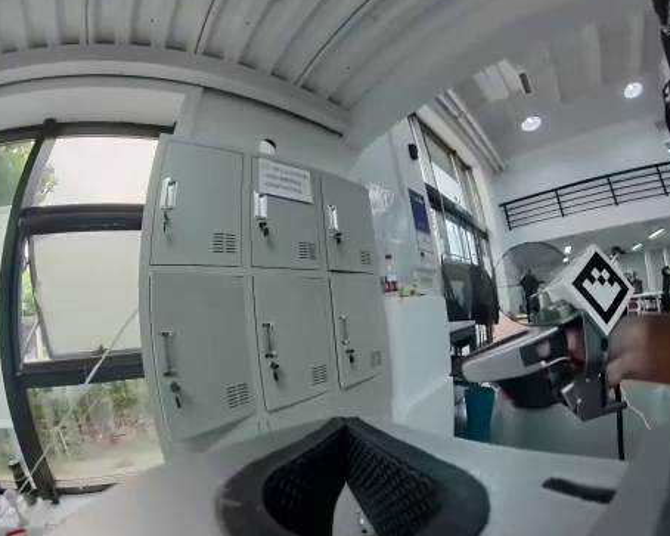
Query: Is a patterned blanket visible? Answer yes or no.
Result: no
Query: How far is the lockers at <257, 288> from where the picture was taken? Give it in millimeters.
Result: About 677 millimeters from the camera.
